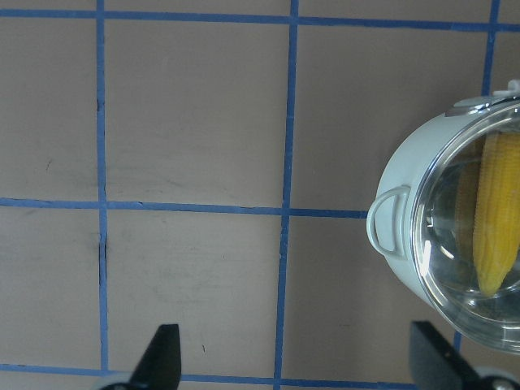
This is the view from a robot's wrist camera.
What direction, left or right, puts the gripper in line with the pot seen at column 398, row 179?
Going by the photo, right.
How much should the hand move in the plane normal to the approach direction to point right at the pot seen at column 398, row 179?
The gripper should go 132 millimetres to the right and 50 millimetres up.
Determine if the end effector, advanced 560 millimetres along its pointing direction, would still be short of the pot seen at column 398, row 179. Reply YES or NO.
NO
